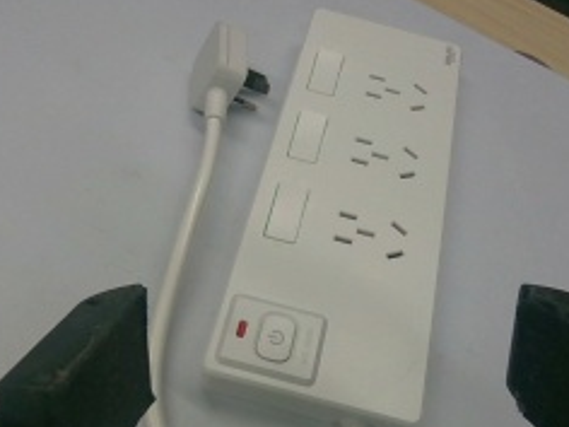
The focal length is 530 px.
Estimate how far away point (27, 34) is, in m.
0.285
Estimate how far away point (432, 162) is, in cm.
24.9
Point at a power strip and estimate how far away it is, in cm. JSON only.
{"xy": [321, 329], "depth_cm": 20.5}
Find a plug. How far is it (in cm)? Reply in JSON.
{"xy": [223, 73], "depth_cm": 24.9}
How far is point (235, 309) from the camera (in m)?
0.203
